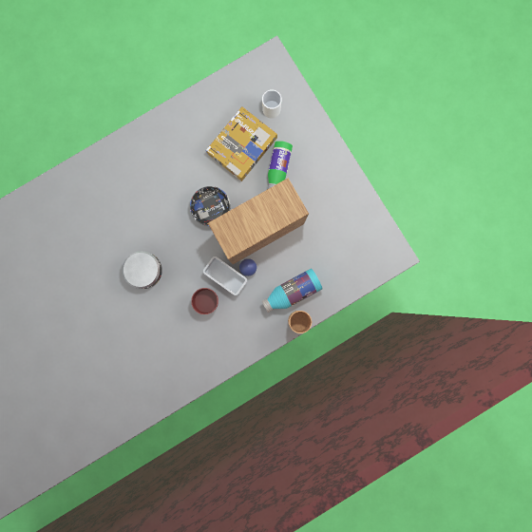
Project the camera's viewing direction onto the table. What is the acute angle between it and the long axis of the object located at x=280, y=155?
13°

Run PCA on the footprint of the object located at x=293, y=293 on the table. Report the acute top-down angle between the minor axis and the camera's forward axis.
28°

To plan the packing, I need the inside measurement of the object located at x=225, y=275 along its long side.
8.7 cm

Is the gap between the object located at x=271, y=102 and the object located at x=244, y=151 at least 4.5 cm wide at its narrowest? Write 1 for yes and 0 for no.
0

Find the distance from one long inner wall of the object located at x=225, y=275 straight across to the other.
3.9 cm

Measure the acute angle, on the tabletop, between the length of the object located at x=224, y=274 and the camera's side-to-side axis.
35°

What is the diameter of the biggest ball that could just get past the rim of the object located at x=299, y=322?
4.5 cm

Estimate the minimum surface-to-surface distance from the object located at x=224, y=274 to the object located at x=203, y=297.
1.9 cm

